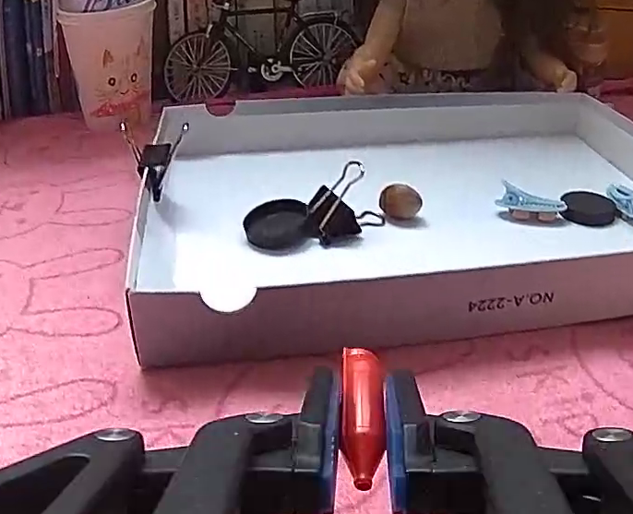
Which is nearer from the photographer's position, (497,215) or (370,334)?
(370,334)

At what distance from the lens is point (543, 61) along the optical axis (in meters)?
0.50

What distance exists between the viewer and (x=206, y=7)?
0.57 meters

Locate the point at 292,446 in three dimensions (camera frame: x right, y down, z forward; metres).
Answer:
(-0.004, 0.030, 0.105)

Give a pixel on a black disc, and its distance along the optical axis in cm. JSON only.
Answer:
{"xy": [590, 209], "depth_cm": 36.3}

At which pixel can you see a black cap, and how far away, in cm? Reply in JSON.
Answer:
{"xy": [273, 225], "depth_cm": 34.4}

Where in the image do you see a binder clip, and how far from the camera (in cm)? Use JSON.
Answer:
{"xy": [336, 213], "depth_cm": 34.3}

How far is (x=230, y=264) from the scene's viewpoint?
32.5cm

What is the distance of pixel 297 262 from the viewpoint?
328mm

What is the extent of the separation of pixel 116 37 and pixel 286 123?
144 millimetres

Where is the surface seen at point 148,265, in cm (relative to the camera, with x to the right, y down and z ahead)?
(-7.3, 0.4, 29.3)

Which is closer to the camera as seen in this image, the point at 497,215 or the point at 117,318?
the point at 117,318

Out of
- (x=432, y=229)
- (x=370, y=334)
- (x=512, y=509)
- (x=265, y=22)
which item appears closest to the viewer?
(x=512, y=509)

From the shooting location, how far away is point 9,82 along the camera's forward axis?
530mm

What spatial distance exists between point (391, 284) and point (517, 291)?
52 mm

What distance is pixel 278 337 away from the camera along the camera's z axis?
0.26 m

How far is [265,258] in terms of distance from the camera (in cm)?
33.0

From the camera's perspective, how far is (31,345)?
0.27 metres

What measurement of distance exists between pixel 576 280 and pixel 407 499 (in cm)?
19.2

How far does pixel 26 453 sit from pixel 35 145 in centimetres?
33.0
